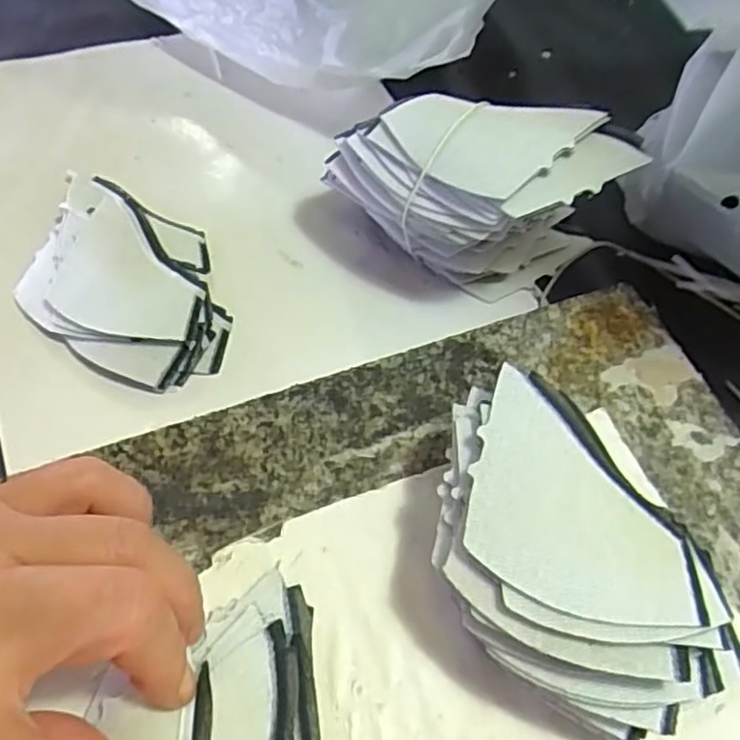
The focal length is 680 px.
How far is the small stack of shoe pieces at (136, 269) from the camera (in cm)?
33.3
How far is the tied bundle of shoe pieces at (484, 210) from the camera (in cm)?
32.3
